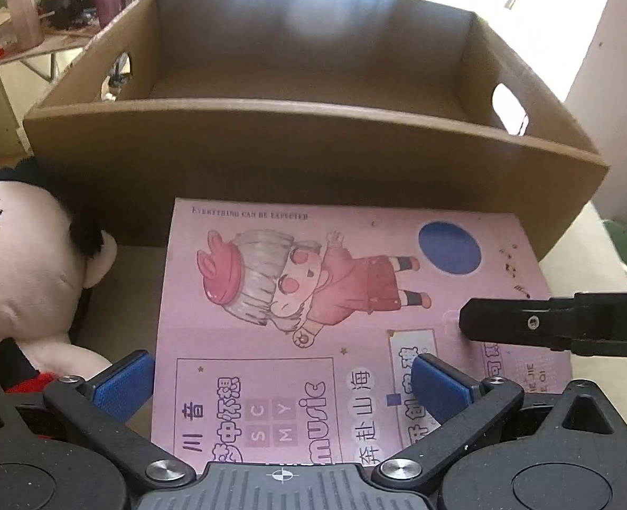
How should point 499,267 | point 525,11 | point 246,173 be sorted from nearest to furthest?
point 499,267 → point 246,173 → point 525,11

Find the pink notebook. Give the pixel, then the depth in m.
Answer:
(336, 316), 0.132 m

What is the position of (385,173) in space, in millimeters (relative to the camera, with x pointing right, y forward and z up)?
(39, 207, 43)

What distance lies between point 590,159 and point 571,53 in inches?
24.97

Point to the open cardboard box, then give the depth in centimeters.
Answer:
(310, 157), 19.7 centimeters

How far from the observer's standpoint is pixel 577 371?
227 mm

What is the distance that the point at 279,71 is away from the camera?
409 millimetres

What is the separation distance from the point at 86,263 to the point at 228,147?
9.3cm

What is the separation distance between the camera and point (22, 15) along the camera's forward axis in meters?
0.57

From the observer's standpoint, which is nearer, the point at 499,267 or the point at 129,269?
the point at 499,267

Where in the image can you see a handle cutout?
[511, 112]

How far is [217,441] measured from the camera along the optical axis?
0.366 ft

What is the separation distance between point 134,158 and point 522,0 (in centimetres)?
168.5

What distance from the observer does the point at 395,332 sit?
13.5 centimetres

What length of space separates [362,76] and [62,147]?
33.1cm

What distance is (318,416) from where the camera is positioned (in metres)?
0.12

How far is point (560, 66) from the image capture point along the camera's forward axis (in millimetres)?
640

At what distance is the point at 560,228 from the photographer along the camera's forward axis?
0.804ft

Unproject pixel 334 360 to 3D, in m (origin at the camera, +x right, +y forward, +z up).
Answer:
(0.007, 0.125, -0.034)

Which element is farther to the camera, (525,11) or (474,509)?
(525,11)
